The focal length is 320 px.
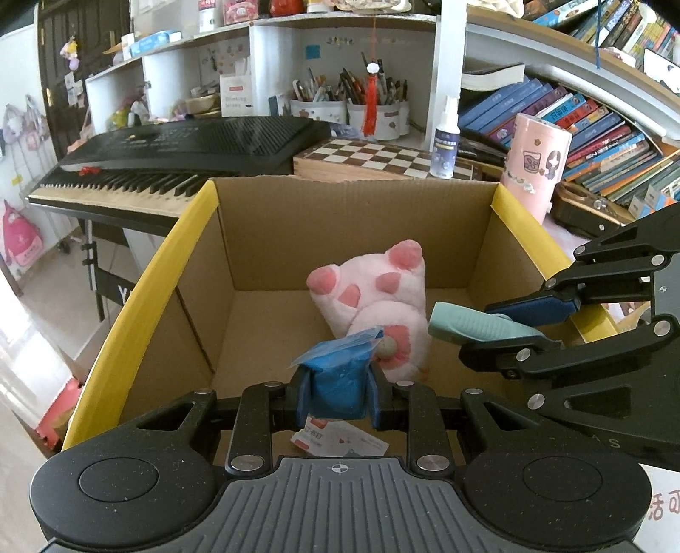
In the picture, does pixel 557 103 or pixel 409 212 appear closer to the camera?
pixel 409 212

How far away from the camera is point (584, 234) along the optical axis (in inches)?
15.97

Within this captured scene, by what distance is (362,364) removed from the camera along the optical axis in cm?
13.5

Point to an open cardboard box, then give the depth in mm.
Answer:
(272, 238), 255 mm

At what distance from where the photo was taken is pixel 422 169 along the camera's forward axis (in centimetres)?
42.7

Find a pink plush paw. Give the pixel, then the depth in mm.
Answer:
(382, 293), 203 mm

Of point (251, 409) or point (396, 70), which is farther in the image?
point (396, 70)

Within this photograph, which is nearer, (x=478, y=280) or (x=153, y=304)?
(x=153, y=304)

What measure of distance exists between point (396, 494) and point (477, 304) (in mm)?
257

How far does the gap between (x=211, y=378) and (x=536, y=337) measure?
0.22 metres

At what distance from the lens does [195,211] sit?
0.626 ft

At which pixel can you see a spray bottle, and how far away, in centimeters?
(446, 141), 36.9 centimeters

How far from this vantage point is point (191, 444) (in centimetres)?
6.4

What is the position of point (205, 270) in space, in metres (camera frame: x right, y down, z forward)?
(-0.096, -0.016, 0.210)

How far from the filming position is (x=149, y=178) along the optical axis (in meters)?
0.49

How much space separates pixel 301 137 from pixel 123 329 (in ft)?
1.65

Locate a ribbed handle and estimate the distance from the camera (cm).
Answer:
[472,325], 15.2 cm

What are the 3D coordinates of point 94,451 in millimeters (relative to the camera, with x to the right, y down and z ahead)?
(-59, 38, 51)

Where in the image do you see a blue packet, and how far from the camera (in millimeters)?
(337, 378), 135 millimeters

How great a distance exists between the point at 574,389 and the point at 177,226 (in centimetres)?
21.0

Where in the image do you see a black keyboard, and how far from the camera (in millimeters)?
(178,149), 543 millimeters

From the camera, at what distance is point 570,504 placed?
0.04m

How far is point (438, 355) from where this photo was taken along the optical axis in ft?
0.82
